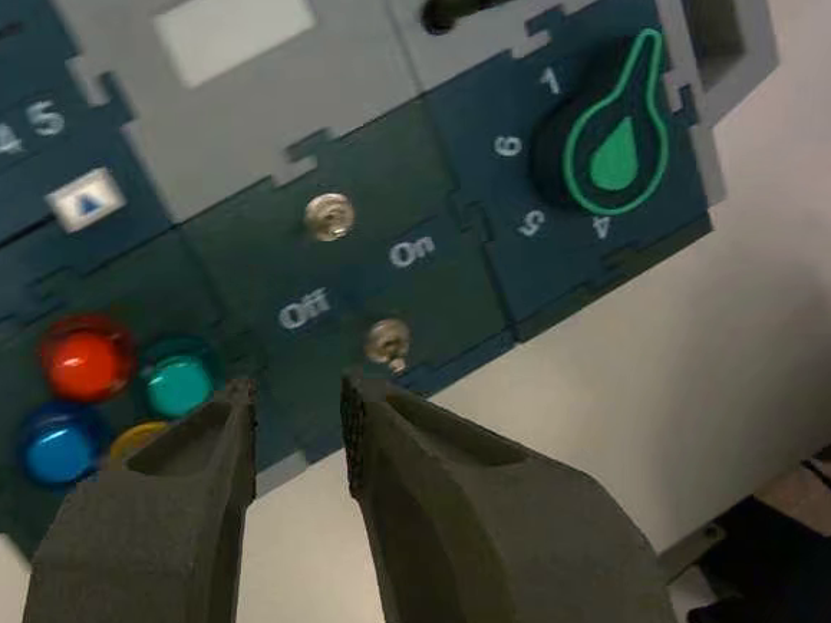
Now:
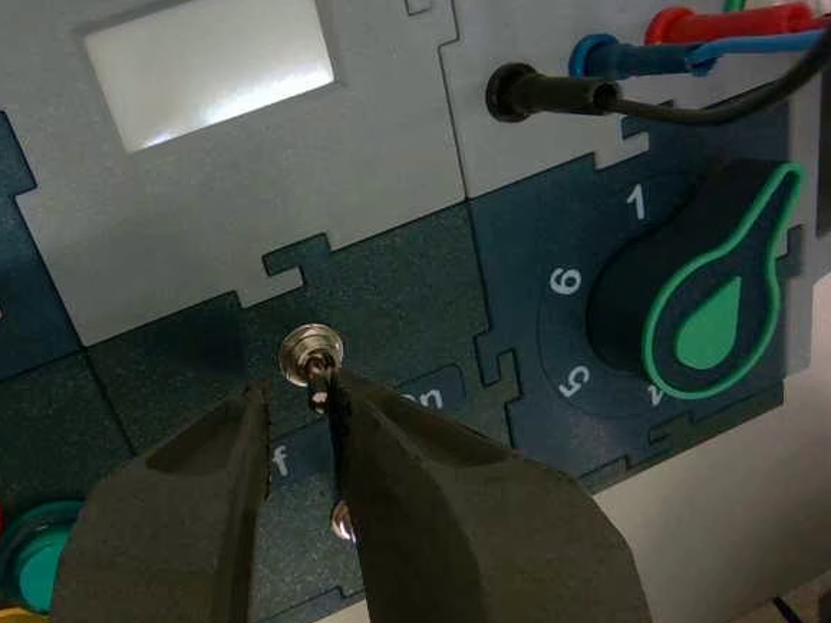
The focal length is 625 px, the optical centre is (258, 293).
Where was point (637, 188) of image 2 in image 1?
[548, 70]
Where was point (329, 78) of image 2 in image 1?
[311, 22]
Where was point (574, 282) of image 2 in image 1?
[515, 145]
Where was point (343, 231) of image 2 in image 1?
[338, 126]
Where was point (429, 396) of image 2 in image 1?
[422, 242]
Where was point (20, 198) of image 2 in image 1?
[127, 126]
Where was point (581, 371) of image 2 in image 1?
[537, 214]
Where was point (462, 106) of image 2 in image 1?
[406, 29]
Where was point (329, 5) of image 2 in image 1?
out of view
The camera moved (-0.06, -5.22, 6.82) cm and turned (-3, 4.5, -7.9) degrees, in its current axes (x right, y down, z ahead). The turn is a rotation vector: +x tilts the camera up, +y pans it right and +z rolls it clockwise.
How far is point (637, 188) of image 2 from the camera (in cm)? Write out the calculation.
In image 1: (548, 70)
Lens distortion: small
With the camera's turn undone = (548, 70) rotated by (3, -4.5, 7.9) degrees = (524, 79)
Parallax in x = 524 - 637 = -113 px
Pixels from centre = 524 - 258 = 266 px
Depth = (focal length * move right - pixels from centre * move ahead) / parallax = (625 * (-0.06) - 266 * 6.82) / (-113) = (-37.5 - 1814.12) / (-113) = -1851.62 / (-113) = 16.4 cm
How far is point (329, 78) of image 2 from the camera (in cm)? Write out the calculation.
In image 1: (311, 22)
Lens distortion: small
With the camera's turn undone = (311, 22) rotated by (3, -4.5, 7.9) degrees = (302, -9)
Parallax in y = -9 - 78 = -87 px
Pixels from centre = -9 - 293 = -302 px
Depth = (focal length * move down - pixels from centre * move ahead) / parallax = (625 * (-5.22) - (-302) * 6.82) / (-87) = (-3262.5 - (-2059.64)) / (-87) = -1202.86 / (-87) = 13.8 cm
